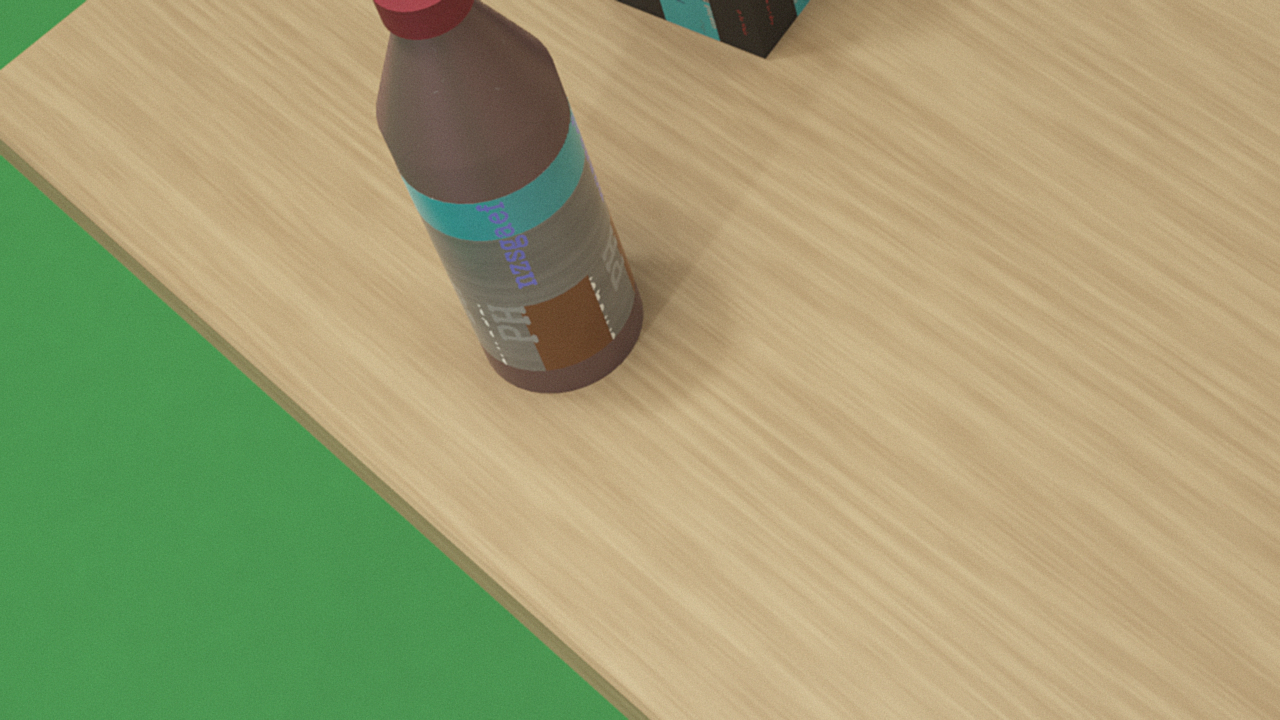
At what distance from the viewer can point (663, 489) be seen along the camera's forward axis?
89.9cm

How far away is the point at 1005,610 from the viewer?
847 millimetres

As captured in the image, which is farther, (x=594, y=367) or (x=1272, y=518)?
(x=594, y=367)

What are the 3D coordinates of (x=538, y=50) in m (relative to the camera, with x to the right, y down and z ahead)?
(-0.032, -0.097, 0.833)

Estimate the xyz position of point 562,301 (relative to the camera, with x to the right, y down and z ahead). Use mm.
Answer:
(-26, -20, 888)

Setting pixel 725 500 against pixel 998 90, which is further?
pixel 998 90

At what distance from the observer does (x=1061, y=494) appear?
865mm

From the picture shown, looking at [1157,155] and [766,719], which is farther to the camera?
[1157,155]

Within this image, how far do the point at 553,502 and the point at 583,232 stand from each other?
0.318 ft

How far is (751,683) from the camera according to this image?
2.794 ft

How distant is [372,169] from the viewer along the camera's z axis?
1.005 meters

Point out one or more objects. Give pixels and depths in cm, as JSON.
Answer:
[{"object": "bottle", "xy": [506, 192], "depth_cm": 83.6}]

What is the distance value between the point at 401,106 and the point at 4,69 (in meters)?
0.318

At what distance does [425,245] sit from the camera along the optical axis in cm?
97.9

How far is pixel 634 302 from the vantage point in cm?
92.8

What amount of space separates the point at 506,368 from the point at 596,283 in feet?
0.177

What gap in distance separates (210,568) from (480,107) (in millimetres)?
1301

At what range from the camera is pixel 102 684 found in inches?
79.62
